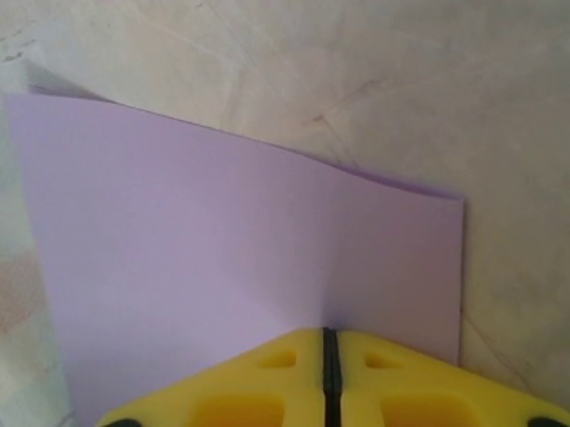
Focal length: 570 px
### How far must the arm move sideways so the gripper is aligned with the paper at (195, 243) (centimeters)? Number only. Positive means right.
-2.5

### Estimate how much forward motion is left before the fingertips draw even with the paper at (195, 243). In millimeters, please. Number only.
18

